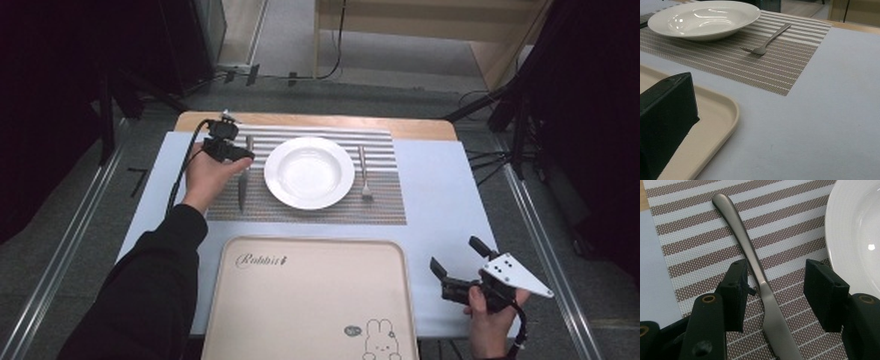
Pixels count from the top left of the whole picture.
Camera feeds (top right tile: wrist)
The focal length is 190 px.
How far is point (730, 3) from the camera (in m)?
0.450
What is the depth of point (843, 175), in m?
0.156
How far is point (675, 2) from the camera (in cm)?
58.8
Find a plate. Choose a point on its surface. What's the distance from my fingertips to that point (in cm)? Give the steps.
Where the fingertips would meet: pixel (790, 93), depth ≈ 11.2 cm
Plate: pixel (704, 18), depth ≈ 43.2 cm
Ahead = object depth - fingertip depth = 43.2 - 11.2 = 32.0 cm
Right of the fingertips ≈ -17.1 cm
Down from the fingertips ≈ -15.1 cm
Total distance = √(ahead² + right² + down²) = √(32.0² + (-17.1)² + (-15.1)²) = 39.3 cm
